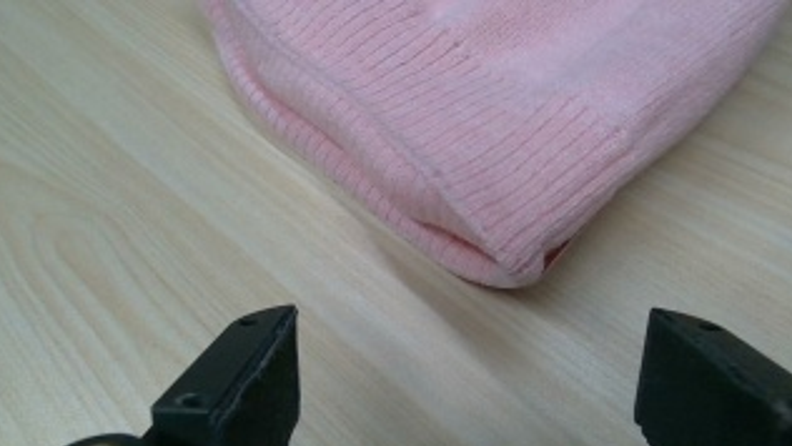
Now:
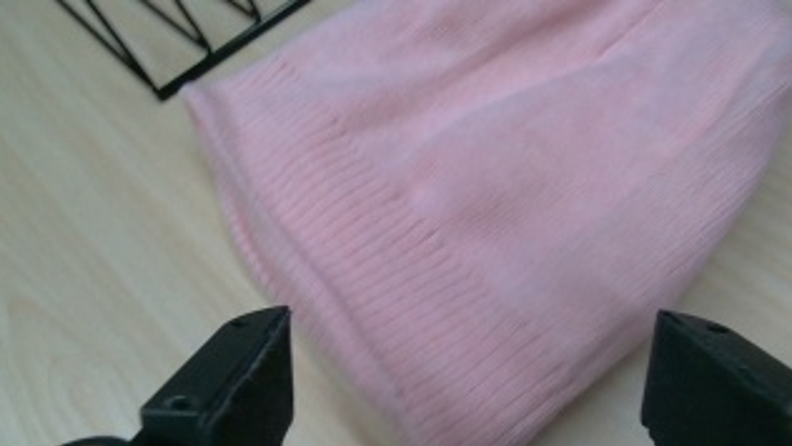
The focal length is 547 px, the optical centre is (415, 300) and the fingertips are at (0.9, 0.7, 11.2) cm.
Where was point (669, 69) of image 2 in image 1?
out of view
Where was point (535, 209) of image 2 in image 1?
[568, 14]
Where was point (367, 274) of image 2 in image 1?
[390, 85]
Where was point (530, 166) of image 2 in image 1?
out of view
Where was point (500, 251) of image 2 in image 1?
[533, 58]
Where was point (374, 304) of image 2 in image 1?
[401, 108]
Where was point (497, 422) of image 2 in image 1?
[553, 190]
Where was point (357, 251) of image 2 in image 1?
[376, 66]
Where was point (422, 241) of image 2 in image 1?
[447, 53]
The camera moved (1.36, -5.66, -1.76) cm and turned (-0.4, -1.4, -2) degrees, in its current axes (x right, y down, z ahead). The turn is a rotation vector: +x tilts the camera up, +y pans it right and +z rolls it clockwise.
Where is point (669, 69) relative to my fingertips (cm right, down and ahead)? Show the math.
Match in image 1: out of view, so can't triangulate
Depth by eye ≈ 19.5 cm
Right of the camera ≈ 9.2 cm
Down from the camera ≈ -8.3 cm
Offset = (right, down, depth) − fingertips = (9.2, -8.3, 19.5) − (0.9, 0.7, 11.2) = (8.3, -9.0, 8.3) cm
If I closed now, would that point be between the fingertips? no
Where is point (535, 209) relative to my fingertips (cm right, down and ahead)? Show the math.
Match in image 1: (568, 14)
Lens distortion: small
With the camera's turn undone = (568, 14) rotated by (0.4, 1.4, 2) degrees = (593, 13)
Parallax in y = 13 − 209 = -196 px
Pixels from centre = 13 − 300 = -287 px
Depth = (focal length × move down − pixels from centre × move ahead) ÷ parallax = (547 × (-5.66) − (-287) × (-1.76)) ÷ (-196) = (-3096.02 − 505.12) ÷ (-196) = -3601.14 ÷ (-196) = 18.4 cm
Right of the camera = (x − centre x) × depth ÷ focal length = (535 − 415) × 18.4 ÷ 547 = 4.0 cm
Down from the camera = (y − centre y) × depth ÷ focal length = (209 − 300) × 18.4 ÷ 547 = -3.1 cm
Offset = (right, down, depth) − fingertips = (4.0, -3.1, 18.4) − (0.9, 0.7, 11.2) = (3.1, -3.8, 7.2) cm
If I closed now, would that point be between the fingertips? no
